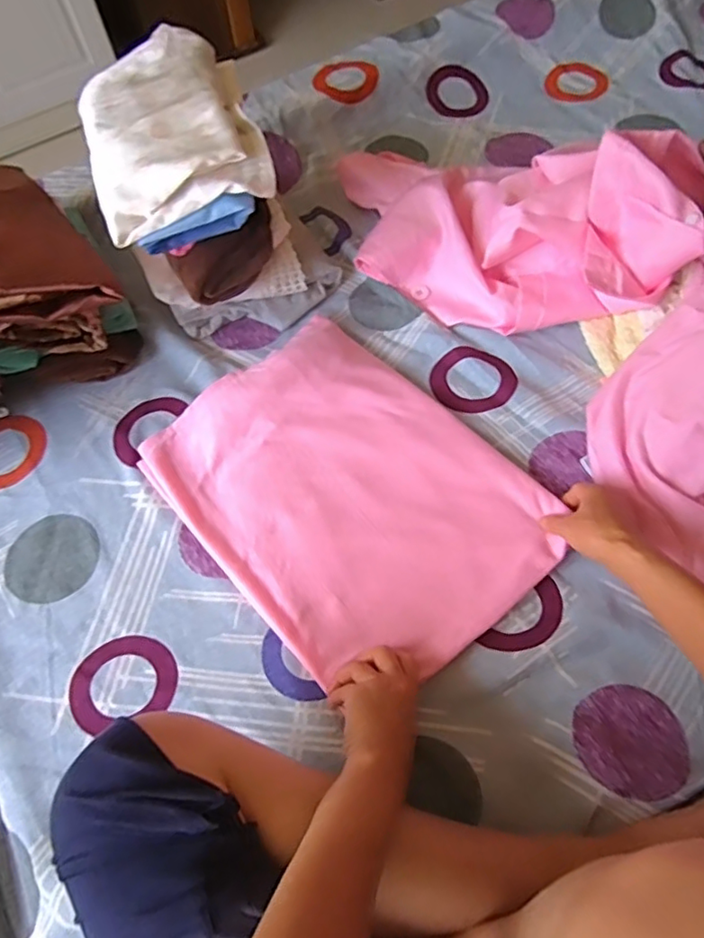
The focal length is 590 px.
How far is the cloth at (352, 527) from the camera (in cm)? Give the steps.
Edges: (224, 375), (460, 652)
Physical size ≈ 36.6 cm
Size in pixels = √((460 − 224)² + (652 − 375)²) = 364 px
Distance from the camera = focal length × physical size / size in pixels = 590 × 36.6 / 364 = 59.3 cm
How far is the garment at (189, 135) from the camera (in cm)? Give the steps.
Edges: (160, 25), (239, 213)
Physical size ≈ 20.9 cm
Size in pixels = √((239 − 160)² + (213 − 25)²) = 204 px
Distance from the camera = focal length × physical size / size in pixels = 590 × 20.9 / 204 = 60.4 cm
